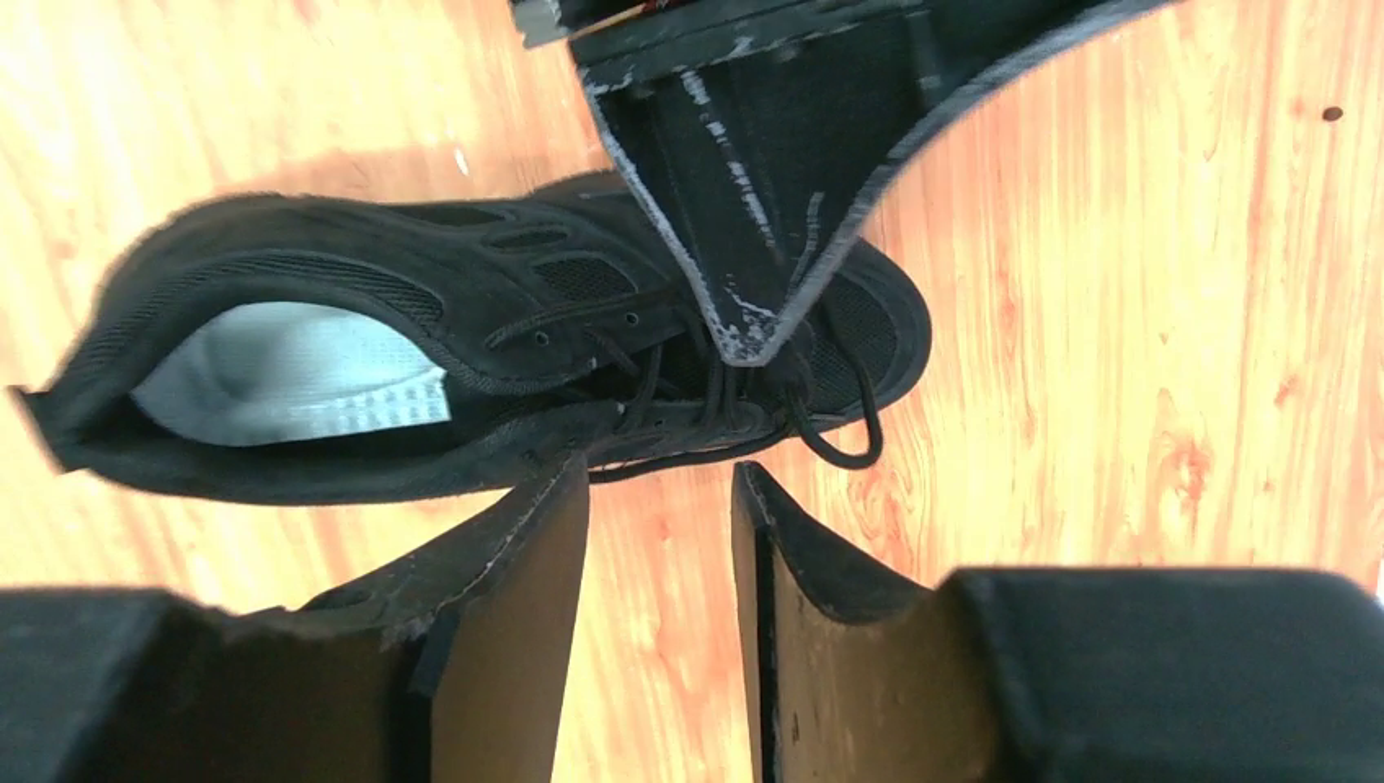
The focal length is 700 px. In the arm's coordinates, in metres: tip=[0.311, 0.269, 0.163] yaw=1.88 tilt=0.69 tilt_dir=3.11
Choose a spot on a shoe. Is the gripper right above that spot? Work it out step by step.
Shoe: at (343, 351)
Spot straight below the gripper: (616, 409)
Offset right in the picture ≈ -0.080 m
Offset up in the picture ≈ 0.012 m
Picture right, in the arm's axes = (cos(yaw), sin(yaw)) = (cos(1.88), sin(1.88)) = (-0.304, 0.953)
Picture up, in the arm's axes = (-sin(yaw), cos(yaw)) = (-0.953, -0.304)
Move = offset right × picture right + offset up × picture up = -0.080 × (-0.304, 0.953) + 0.012 × (-0.953, -0.304) = (0.013, -0.080) m
Target = tip + move = (0.311, 0.269) + (0.013, -0.080) = (0.324, 0.189) m
Distance to move = √(0.013² + (-0.080)²) = 0.081 m
Lined up (within 0.02 m)? 0.081 ≥ 0.02, so no
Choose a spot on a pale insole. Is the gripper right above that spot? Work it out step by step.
Pale insole: at (296, 371)
Spot straight below the gripper: (616, 409)
Offset right in the picture ≈ -0.094 m
Offset up in the picture ≈ 0.007 m
Picture right, in the arm's axes = (cos(yaw), sin(yaw)) = (cos(1.88), sin(1.88)) = (-0.304, 0.953)
Picture up, in the arm's axes = (-sin(yaw), cos(yaw)) = (-0.953, -0.304)
Move = offset right × picture right + offset up × picture up = -0.094 × (-0.304, 0.953) + 0.007 × (-0.953, -0.304) = (0.022, -0.092) m
Target = tip + move = (0.311, 0.269) + (0.022, -0.092) = (0.333, 0.177) m
Distance to move = √(0.022² + (-0.092)²) = 0.095 m
Lined up (within 0.02 m)? 0.095 ≥ 0.02, so no
